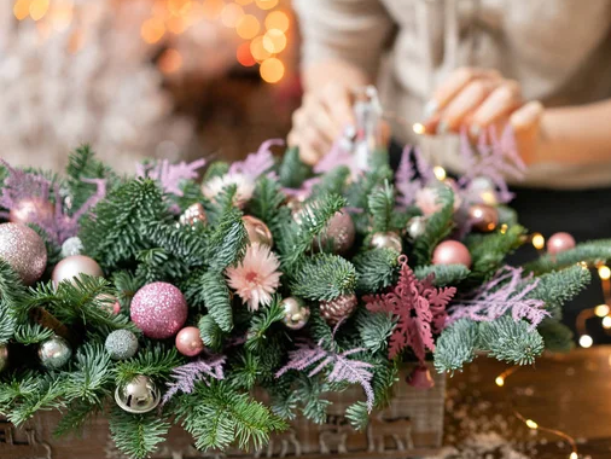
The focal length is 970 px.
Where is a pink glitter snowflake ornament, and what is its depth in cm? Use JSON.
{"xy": [413, 311], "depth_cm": 104.7}
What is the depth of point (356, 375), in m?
0.98
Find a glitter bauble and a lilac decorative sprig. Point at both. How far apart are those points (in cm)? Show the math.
Glitter bauble: at (158, 309), depth ≈ 98.3 cm
Lilac decorative sprig: at (501, 300), depth ≈ 104.3 cm
Gap in the image plane ≈ 35.4 cm
Depth gap = 104.3 − 98.3 = 6.0 cm
Distance = √(gap in the image plane² + depth gap²) = √(35.4² + 6.0²) = 35.9 cm
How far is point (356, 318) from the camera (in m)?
1.04
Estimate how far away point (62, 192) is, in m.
1.16
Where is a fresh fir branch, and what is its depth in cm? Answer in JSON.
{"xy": [225, 417], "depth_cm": 95.2}
